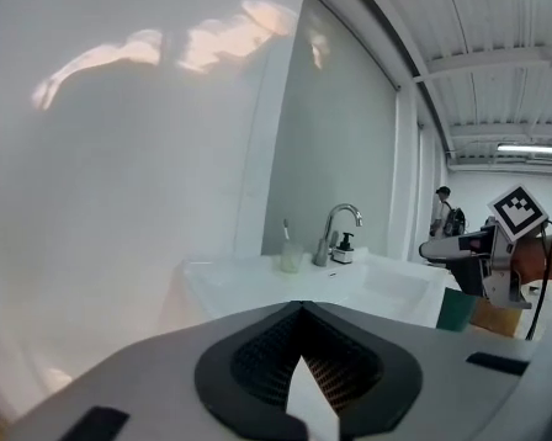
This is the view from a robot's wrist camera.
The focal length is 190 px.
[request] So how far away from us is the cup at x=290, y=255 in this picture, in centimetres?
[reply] 60.5
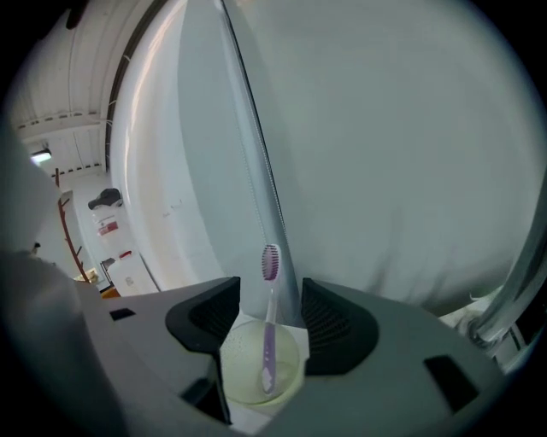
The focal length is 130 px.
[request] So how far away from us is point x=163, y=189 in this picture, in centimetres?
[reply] 18.6
